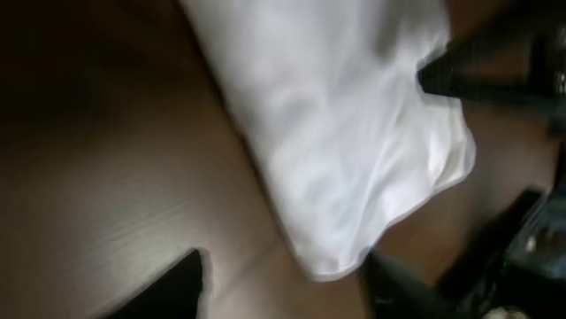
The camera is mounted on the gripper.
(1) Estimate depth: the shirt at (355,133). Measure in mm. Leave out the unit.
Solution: 231
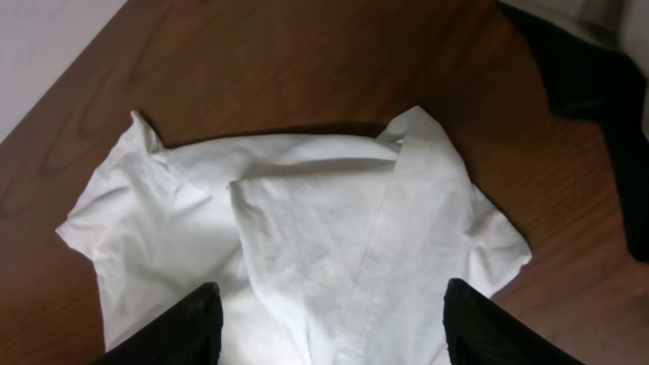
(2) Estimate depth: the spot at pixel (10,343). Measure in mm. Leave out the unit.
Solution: 477
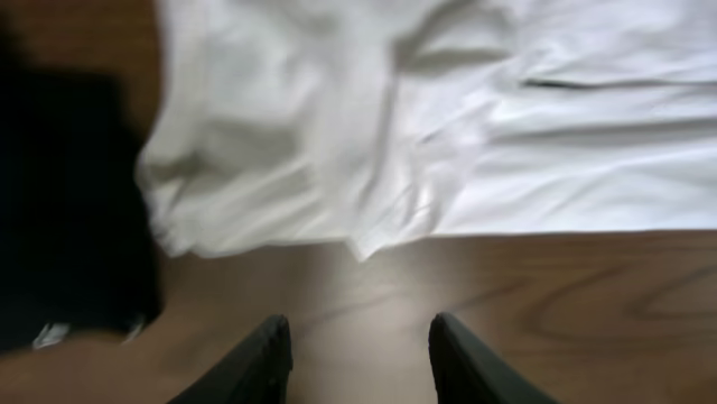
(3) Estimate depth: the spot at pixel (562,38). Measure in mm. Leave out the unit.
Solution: 240
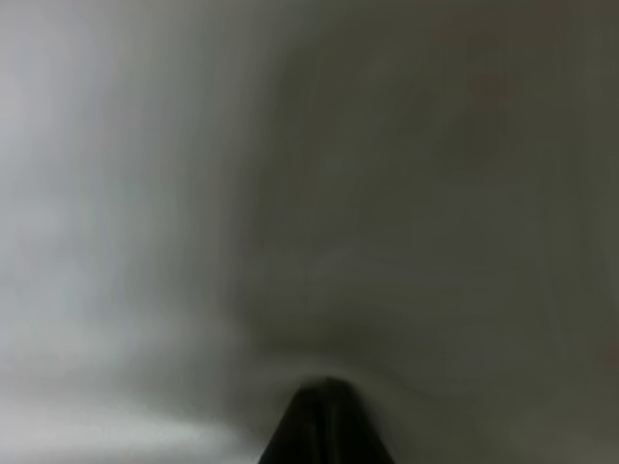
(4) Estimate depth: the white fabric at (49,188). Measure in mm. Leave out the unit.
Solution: 106
